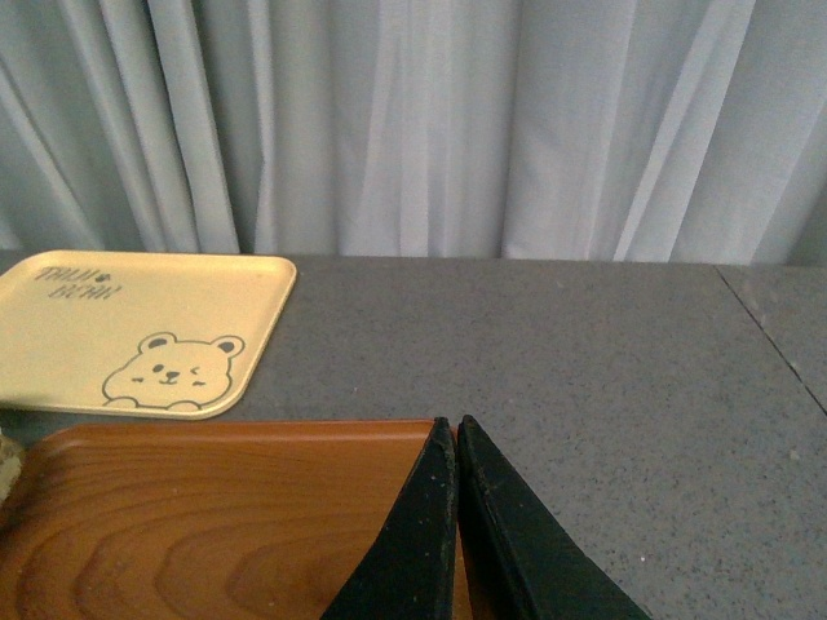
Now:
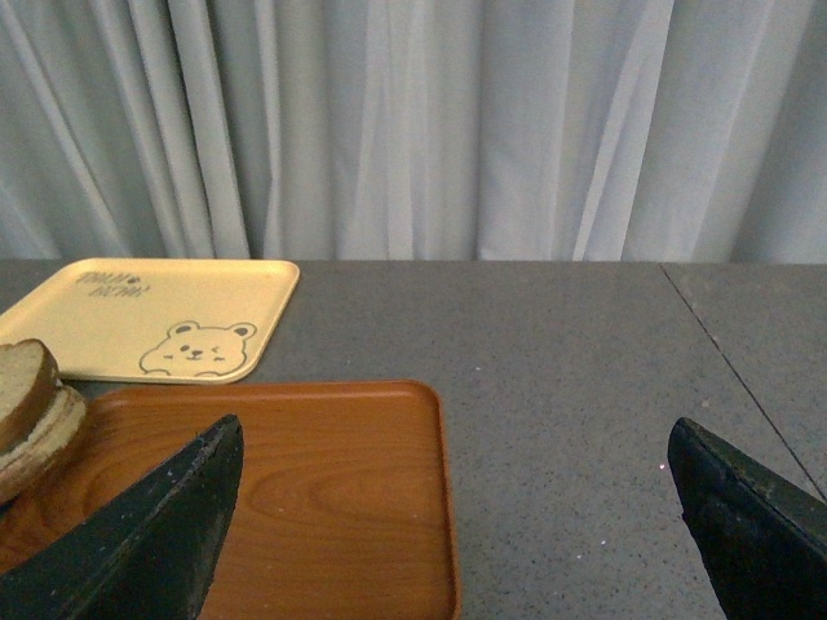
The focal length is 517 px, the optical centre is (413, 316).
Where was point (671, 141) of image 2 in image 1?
[745, 123]
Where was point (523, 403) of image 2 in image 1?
[571, 450]
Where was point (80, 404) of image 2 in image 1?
[13, 461]
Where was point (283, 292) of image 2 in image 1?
[277, 296]
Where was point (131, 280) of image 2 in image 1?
[99, 278]
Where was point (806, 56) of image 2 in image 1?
out of view
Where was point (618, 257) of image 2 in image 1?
[666, 258]
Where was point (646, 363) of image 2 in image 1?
[714, 396]
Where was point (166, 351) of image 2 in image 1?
[135, 373]
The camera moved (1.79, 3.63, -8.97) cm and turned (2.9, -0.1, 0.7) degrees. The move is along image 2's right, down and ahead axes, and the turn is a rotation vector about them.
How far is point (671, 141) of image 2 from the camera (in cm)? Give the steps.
Same point in image 1: (745, 123)
Lens distortion: small
Corrected for the turn = (745, 123) rotated by (-2.9, 0.1, -0.7) degrees = (738, 148)
Disparity in x = 738 − 671 = 67 px
Pixels from centre = 738 − 413 = 325 px
Depth = (focal length × move right − pixels from centre × move ahead) / disparity = (517 × 1.79 − 325 × (-8.97)) / 67 = (925.43 − (-2915.25)) / 67 = 3840.68 / 67 = 57.3 cm
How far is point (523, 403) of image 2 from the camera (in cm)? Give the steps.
Same point in image 1: (571, 450)
Lens distortion: small
Corrected for the turn = (571, 450) rotated by (-2.9, 0.1, -0.7) degrees = (576, 476)
Disparity in y = 476 − 403 = 73 px
Pixels from centre = 476 − 316 = 160 px
Depth = (focal length × move down − pixels from centre × move ahead) / disparity = (517 × 3.63 − 160 × (-8.97)) / 73 = (1876.71 − (-1435.2)) / 73 = 3311.91 / 73 = 45.4 cm
